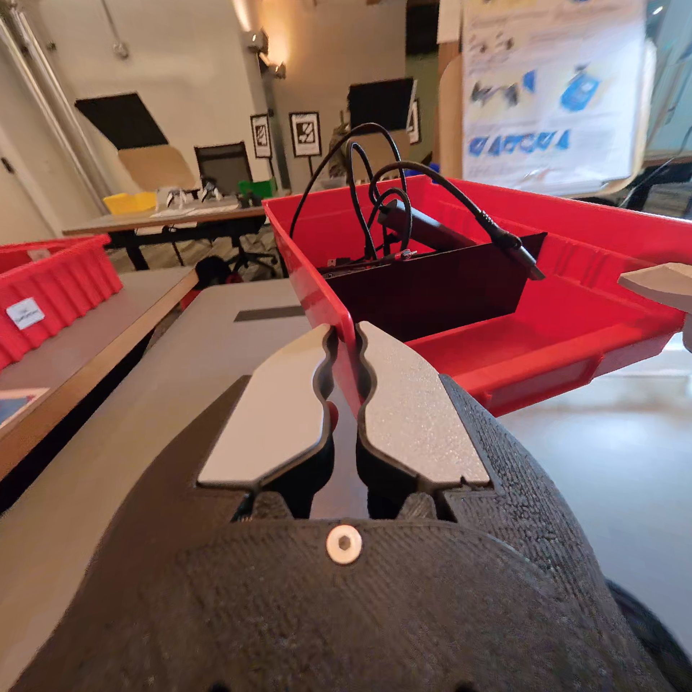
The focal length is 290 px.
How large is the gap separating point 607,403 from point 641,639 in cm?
22.1

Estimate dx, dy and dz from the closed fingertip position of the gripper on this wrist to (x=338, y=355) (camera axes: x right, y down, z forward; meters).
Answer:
(-0.003, 0.014, 0.005)

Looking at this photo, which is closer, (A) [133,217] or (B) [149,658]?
(B) [149,658]

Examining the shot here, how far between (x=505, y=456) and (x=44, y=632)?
0.324 meters

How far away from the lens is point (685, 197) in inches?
143.17

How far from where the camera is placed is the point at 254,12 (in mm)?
3901

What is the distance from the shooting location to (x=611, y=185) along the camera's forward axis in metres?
0.510

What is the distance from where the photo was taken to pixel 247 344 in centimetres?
47.9

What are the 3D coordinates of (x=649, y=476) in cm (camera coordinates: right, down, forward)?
(25.9, 11.1, 24.8)

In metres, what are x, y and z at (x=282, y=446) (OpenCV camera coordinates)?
(-0.016, 0.025, 0.071)

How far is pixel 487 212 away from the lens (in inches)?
11.28

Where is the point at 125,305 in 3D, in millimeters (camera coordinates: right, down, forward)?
(-393, -72, 518)

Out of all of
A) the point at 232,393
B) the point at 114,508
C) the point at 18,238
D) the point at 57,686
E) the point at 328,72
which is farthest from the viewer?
the point at 328,72

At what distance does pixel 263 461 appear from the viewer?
6.8 centimetres

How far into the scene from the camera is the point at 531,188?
1.672 ft

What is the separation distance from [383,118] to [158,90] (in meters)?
3.783

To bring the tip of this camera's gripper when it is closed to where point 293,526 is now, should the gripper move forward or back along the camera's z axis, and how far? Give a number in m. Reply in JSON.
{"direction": "back", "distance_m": 0.092}

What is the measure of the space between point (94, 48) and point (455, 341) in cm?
546.2

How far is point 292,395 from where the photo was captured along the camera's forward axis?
0.086m

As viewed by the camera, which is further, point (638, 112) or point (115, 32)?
point (115, 32)

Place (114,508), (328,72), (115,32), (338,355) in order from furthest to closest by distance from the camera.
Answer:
1. (328,72)
2. (115,32)
3. (114,508)
4. (338,355)

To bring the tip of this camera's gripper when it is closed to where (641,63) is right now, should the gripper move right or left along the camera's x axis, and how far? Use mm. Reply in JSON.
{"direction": "right", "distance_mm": 477}

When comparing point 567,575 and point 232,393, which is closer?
point 567,575

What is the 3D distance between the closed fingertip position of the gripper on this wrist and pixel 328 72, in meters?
6.553

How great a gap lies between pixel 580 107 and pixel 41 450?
94.1cm

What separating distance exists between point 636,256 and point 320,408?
0.759 ft

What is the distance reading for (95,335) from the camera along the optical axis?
0.435 m
